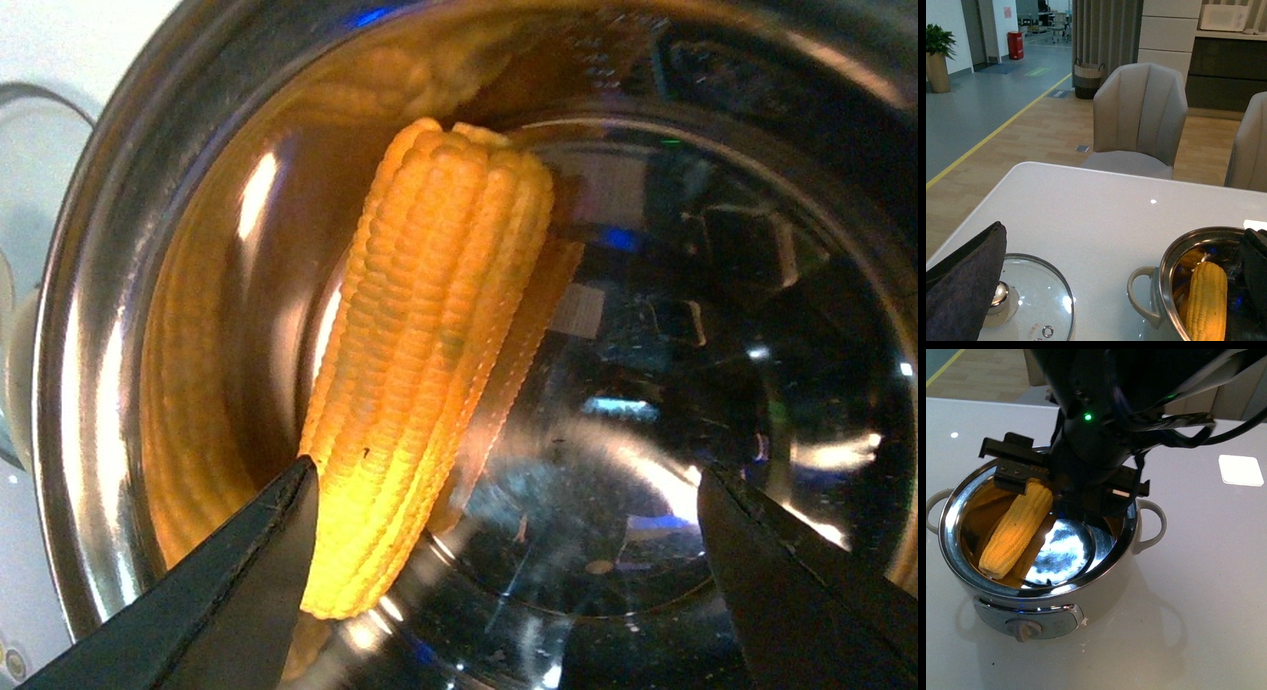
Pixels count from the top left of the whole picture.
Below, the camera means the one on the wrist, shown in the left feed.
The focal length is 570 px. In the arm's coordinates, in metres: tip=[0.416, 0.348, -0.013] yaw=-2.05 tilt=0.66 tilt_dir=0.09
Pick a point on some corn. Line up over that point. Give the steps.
Corn: pixel (430, 360)
Where the gripper would land: (596, 424)
Offset right in the image: about -0.037 m
Offset up in the image: about 0.021 m
Image right, in the arm's axes = (cos(yaw), sin(yaw)) = (cos(-2.05), sin(-2.05)) = (-0.461, -0.887)
Image up, in the arm's axes = (-sin(yaw), cos(yaw)) = (0.887, -0.461)
Move = offset right * image right + offset up * image up = -0.037 * (-0.461, -0.887) + 0.021 * (0.887, -0.461) = (0.036, 0.023) m
Target = tip + move = (0.416, 0.348) + (0.036, 0.023) = (0.452, 0.371) m
Length of the move = sqrt(0.036^2 + 0.023^2) = 0.043 m
Lined up already (within 0.02 m)? 0.043 >= 0.02, so no
